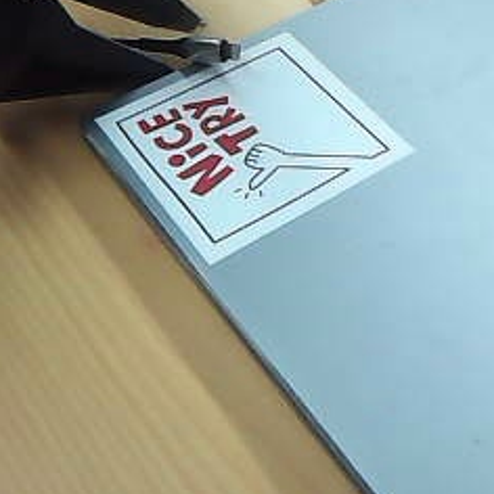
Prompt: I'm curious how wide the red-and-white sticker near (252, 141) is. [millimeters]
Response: 89 mm

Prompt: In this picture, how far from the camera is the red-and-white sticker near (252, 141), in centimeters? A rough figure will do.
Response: 36 cm

